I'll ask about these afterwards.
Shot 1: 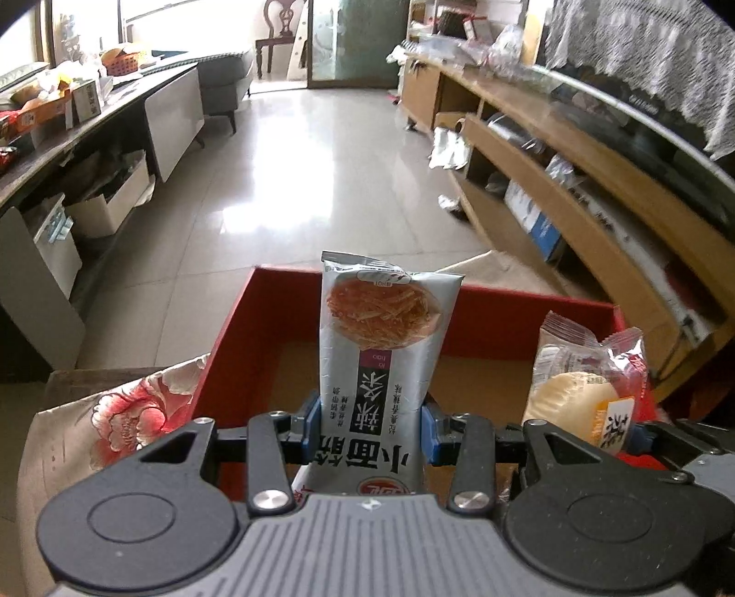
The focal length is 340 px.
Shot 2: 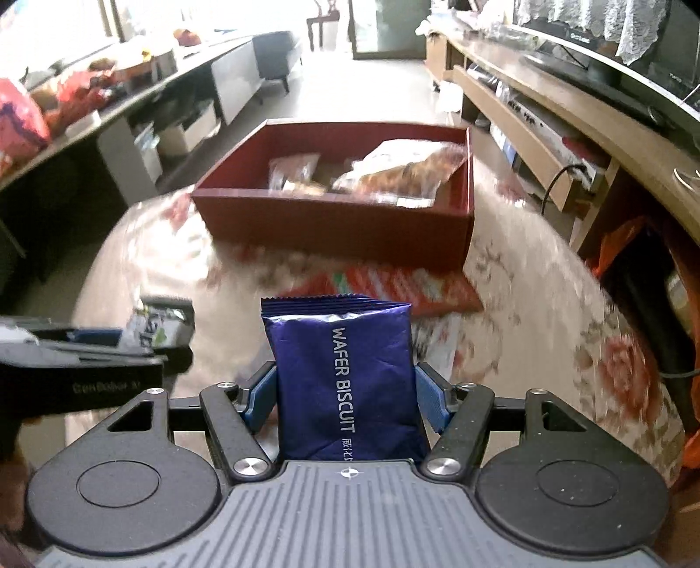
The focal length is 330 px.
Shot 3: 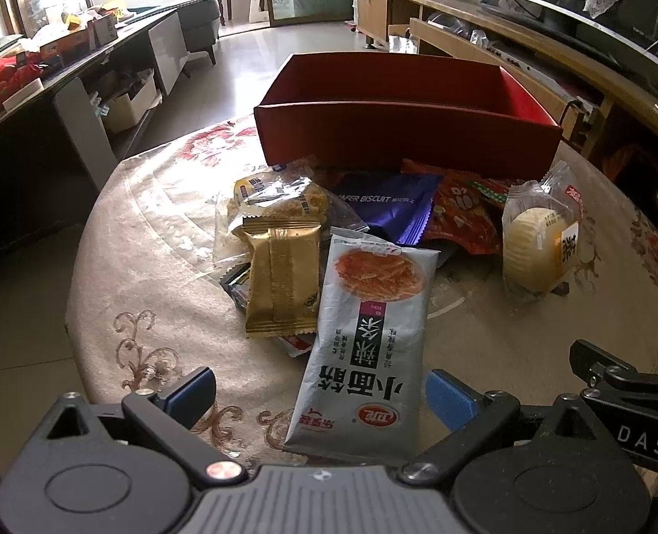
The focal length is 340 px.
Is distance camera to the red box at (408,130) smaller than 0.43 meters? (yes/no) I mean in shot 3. Yes.
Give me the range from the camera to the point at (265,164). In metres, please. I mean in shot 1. 1.093 meters.
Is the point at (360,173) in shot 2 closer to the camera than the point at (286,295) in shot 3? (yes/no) No.
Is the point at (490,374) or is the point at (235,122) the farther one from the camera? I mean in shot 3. The point at (235,122).
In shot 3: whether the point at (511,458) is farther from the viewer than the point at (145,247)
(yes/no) No.
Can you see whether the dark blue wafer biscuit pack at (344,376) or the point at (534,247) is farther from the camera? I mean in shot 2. The point at (534,247).
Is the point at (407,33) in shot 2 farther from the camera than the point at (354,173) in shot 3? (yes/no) Yes.
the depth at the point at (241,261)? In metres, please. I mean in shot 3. 0.247 meters.
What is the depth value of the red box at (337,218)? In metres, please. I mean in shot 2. 0.274 meters.
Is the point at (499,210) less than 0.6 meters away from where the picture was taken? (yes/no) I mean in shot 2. Yes.
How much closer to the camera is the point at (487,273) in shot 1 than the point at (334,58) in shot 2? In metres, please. 1.867 meters.
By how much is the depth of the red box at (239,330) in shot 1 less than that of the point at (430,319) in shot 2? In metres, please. 0.052 meters.
